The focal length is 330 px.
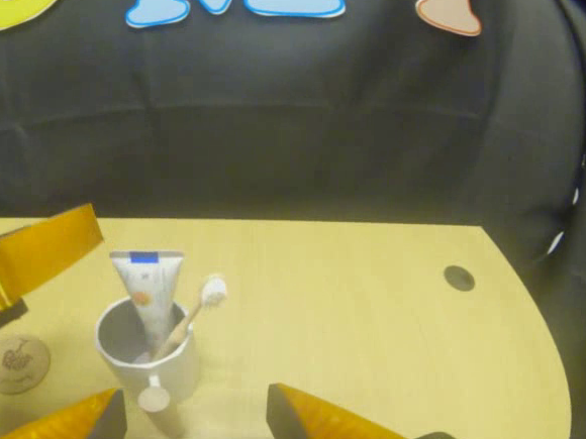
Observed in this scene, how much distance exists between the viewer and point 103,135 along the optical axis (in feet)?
1.766

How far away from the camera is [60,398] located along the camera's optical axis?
0.214 m

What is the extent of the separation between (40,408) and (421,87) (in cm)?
78.1

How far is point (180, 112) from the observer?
537 millimetres

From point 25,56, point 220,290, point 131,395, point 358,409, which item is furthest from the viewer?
point 25,56

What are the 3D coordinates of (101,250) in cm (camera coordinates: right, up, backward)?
(-28.2, -5.1, -42.1)

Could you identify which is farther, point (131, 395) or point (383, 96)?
point (383, 96)

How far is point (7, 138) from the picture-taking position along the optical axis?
489mm

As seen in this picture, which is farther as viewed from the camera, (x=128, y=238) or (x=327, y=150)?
(x=327, y=150)

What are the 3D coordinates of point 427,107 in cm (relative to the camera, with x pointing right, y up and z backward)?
(27.7, 24.2, -55.9)

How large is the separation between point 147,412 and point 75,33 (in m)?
0.677

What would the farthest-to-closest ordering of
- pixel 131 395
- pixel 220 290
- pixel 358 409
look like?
pixel 358 409
pixel 131 395
pixel 220 290

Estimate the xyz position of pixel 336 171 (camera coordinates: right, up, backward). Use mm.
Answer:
(90, 107, -631)

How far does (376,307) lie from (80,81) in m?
0.660

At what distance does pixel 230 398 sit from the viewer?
26.5 cm

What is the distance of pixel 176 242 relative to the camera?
464 millimetres

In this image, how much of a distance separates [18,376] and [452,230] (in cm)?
71.4

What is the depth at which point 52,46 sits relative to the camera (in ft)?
1.359

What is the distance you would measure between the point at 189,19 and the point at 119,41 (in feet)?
0.446

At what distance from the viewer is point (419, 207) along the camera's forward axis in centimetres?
69.0

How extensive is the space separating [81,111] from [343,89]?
0.496 meters

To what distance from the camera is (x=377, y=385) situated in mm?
295

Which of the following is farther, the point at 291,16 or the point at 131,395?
the point at 291,16
